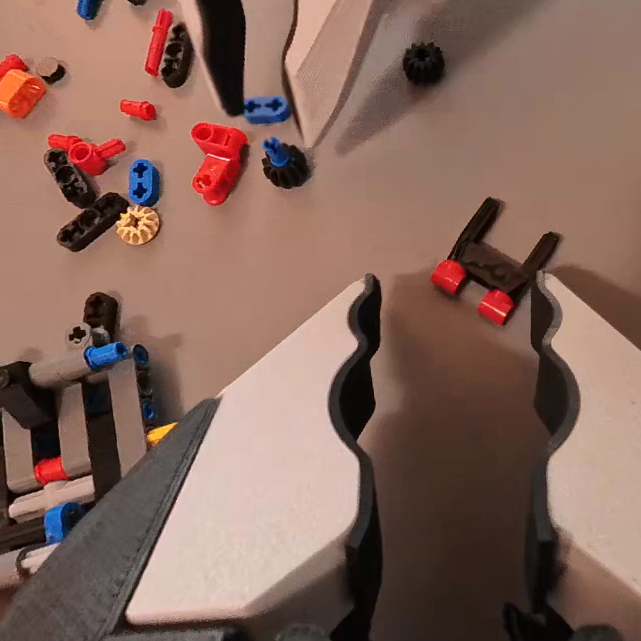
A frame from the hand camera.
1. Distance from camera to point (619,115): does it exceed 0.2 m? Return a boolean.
False
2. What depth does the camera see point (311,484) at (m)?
Around 0.079 m.
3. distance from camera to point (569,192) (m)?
Around 0.158 m.
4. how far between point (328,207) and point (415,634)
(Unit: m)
Around 0.124 m.
